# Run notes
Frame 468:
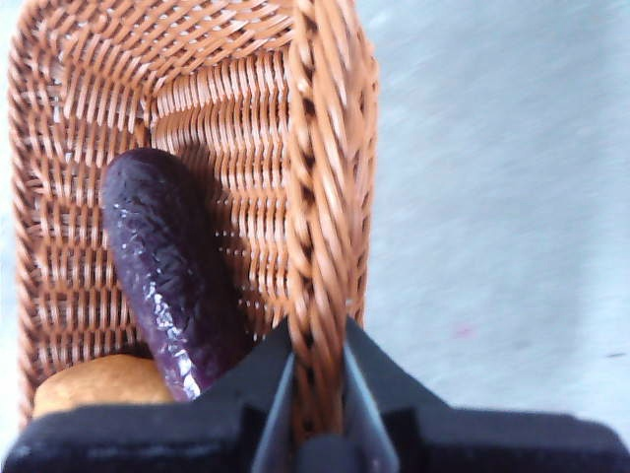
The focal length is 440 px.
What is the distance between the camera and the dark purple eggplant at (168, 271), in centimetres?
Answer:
17.6 cm
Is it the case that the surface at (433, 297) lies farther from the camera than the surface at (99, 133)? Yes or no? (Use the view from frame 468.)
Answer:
yes
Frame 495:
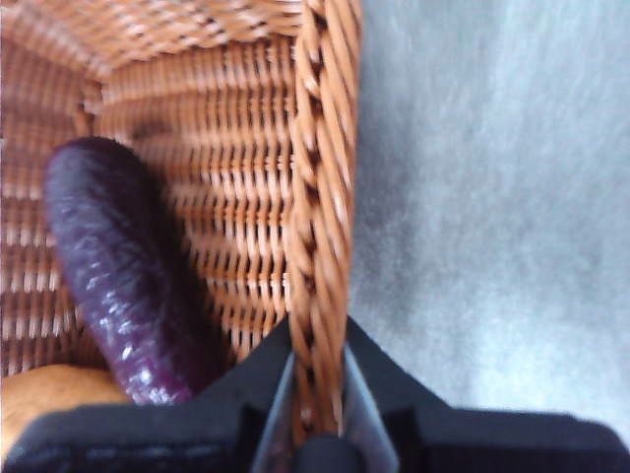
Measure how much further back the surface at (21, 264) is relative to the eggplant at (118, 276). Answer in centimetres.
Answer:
4.9 cm
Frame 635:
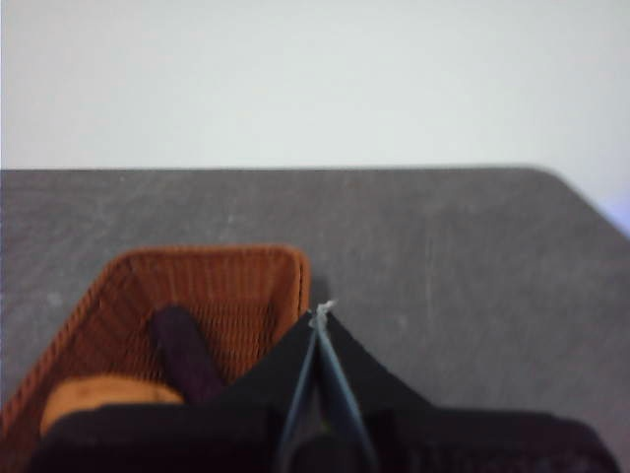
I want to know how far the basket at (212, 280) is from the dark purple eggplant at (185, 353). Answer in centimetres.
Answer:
11.5 cm
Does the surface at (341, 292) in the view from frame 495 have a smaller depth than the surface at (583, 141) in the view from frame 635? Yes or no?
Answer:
yes
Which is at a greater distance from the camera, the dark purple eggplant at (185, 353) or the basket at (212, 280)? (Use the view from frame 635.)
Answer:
the basket
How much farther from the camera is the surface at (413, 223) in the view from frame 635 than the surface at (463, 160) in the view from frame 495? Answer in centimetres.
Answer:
46.9 cm
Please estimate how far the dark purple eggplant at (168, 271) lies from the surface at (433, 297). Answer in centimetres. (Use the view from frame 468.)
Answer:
20.7 cm
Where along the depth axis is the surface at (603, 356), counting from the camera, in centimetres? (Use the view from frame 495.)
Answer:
13.6 cm
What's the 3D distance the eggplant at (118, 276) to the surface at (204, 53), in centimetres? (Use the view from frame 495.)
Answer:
9.5 cm
